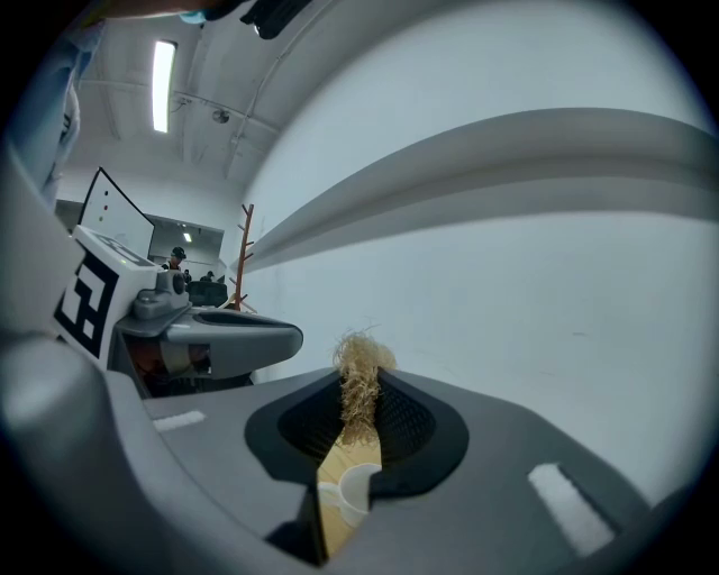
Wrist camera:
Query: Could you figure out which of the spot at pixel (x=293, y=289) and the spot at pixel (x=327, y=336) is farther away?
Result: the spot at pixel (x=293, y=289)
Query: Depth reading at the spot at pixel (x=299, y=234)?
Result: 94.0 cm
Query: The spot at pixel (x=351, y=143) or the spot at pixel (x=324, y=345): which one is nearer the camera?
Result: the spot at pixel (x=351, y=143)
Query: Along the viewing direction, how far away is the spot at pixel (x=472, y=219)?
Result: 36.0 cm
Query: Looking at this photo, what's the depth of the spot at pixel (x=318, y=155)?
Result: 62.0 cm
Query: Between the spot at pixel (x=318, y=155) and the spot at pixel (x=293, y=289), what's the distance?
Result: 69.1 cm
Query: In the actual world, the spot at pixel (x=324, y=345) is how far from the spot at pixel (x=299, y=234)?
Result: 64.1 cm
